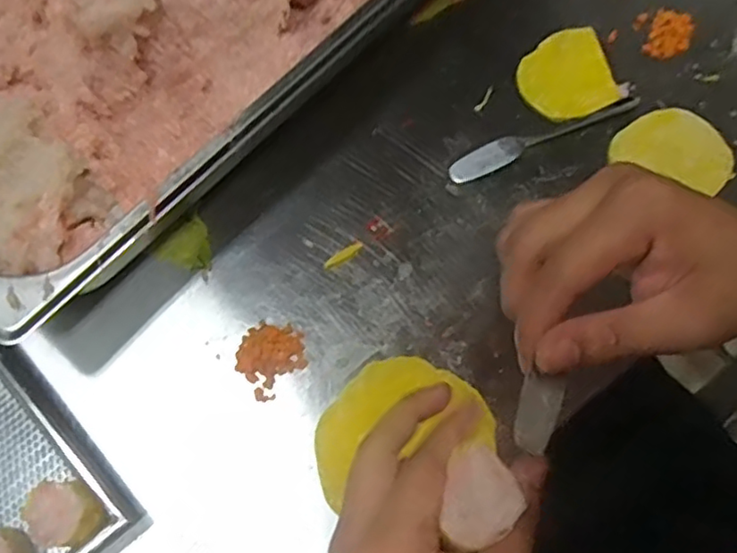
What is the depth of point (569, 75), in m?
0.423
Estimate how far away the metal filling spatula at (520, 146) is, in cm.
41.8
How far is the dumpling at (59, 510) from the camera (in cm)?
36.4
